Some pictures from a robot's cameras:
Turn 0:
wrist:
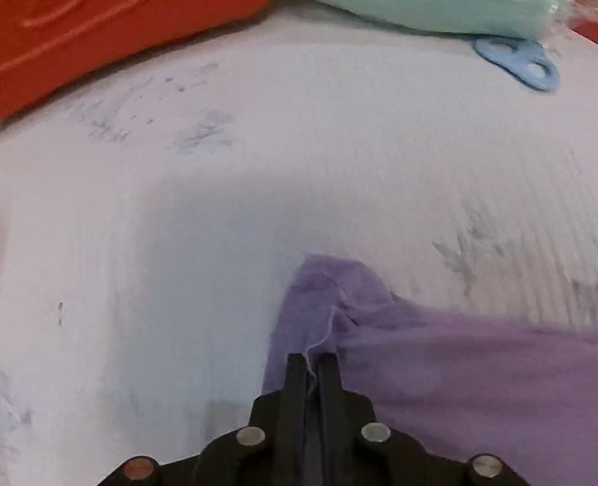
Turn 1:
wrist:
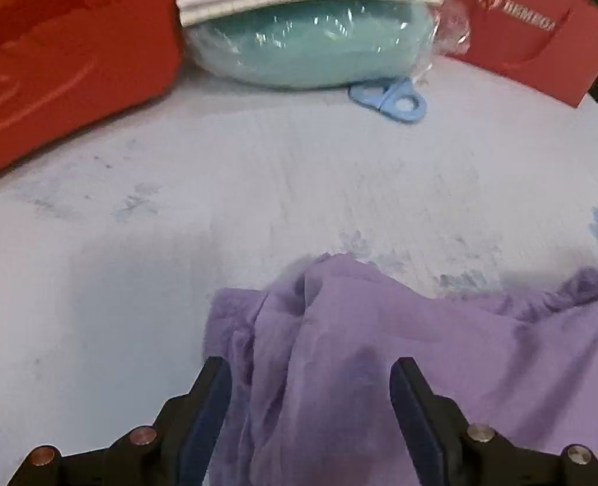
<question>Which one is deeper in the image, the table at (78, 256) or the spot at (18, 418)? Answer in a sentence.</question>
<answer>For the spot at (18, 418) versus the table at (78, 256), the deeper object is the table at (78, 256).</answer>
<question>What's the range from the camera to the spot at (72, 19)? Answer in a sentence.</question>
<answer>Along the camera's viewing axis, the spot at (72, 19) is 165 mm out.</answer>
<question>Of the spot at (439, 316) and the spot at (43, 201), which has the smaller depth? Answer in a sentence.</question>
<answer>Between the spot at (439, 316) and the spot at (43, 201), the one closer to the camera is the spot at (439, 316).</answer>
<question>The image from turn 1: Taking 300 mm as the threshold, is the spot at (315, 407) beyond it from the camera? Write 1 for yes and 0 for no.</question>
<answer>0</answer>
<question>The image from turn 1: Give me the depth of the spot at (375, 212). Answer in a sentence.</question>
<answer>The spot at (375, 212) lies at roughly 224 mm from the camera.</answer>
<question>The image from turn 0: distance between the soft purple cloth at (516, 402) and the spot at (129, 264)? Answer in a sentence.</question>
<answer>The segment joining the soft purple cloth at (516, 402) and the spot at (129, 264) has a length of 174 mm.</answer>
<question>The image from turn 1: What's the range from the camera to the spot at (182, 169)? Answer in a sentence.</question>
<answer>The estimated depth of the spot at (182, 169) from the camera is 235 mm.</answer>
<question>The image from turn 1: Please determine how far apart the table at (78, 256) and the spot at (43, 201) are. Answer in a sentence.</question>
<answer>The segment joining the table at (78, 256) and the spot at (43, 201) has a length of 69 mm.</answer>
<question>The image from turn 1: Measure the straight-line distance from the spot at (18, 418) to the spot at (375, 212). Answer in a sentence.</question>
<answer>The Euclidean distance from the spot at (18, 418) to the spot at (375, 212) measures 252 mm.</answer>
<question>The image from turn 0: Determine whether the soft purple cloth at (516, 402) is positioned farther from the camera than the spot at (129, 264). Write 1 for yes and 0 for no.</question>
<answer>0</answer>
